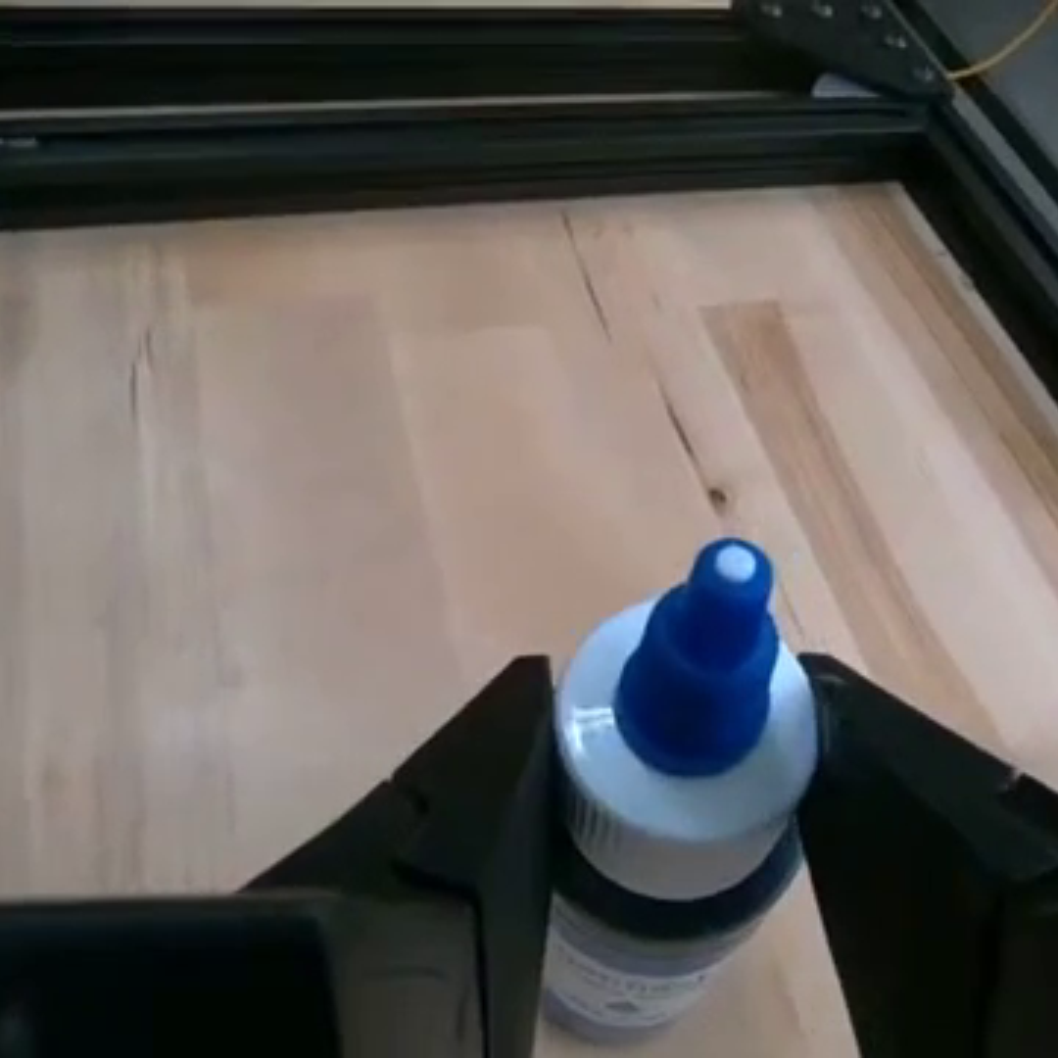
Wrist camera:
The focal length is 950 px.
> The blue cap: how wide, in centimeters? Number only.
1.2
> Quick one: depth of the blue cap, in centimeters? Number only.
8.2
